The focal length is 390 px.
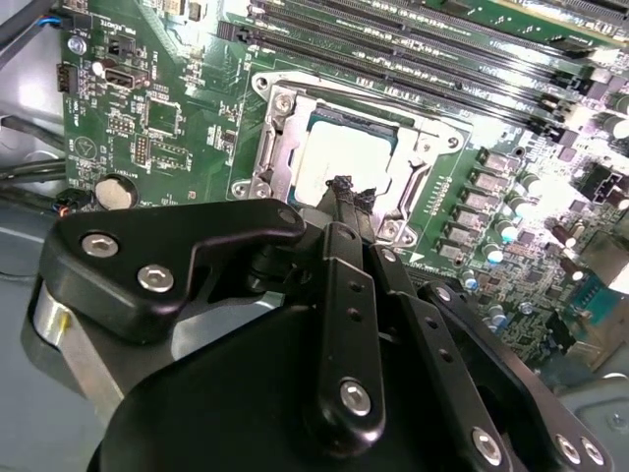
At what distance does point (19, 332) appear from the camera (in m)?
0.175

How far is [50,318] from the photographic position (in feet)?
0.240

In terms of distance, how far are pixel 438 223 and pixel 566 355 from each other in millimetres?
101

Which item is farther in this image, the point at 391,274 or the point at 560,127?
the point at 560,127

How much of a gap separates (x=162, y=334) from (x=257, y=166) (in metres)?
0.133

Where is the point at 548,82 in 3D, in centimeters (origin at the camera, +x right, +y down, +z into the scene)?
(10.2, -6.5, 16.6)

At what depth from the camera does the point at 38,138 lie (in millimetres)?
219

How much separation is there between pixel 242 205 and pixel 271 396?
0.185 ft

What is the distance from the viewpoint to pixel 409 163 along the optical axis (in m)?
0.187

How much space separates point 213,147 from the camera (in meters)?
0.198

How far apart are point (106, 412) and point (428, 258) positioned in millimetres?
182

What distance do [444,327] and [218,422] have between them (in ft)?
0.191

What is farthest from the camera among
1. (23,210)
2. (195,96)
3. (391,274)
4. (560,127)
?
(23,210)

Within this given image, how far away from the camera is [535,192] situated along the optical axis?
0.608 feet

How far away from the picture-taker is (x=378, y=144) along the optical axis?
18.2 cm

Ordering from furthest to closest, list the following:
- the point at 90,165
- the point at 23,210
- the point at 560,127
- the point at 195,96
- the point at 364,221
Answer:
the point at 23,210 > the point at 90,165 > the point at 195,96 > the point at 560,127 > the point at 364,221

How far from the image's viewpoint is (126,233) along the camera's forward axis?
0.078 m

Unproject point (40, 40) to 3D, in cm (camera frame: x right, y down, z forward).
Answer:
(-13.7, -9.8, 19.5)

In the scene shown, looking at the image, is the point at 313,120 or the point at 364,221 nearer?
the point at 364,221

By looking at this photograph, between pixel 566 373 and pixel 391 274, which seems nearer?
pixel 391 274

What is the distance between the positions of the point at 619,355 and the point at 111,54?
0.285 meters

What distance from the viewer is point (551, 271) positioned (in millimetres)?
214

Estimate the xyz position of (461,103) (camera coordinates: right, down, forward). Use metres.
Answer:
(0.067, -0.059, 0.175)
